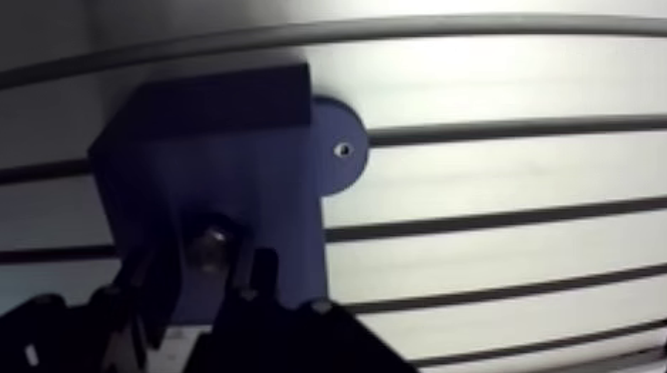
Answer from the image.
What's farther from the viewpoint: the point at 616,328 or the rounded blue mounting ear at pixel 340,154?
the point at 616,328
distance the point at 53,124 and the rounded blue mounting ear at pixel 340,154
approx. 13.5 centimetres
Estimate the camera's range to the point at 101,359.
approx. 10.4 centimetres
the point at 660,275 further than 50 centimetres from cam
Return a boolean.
false
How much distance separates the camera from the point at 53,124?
approx. 23.0 centimetres
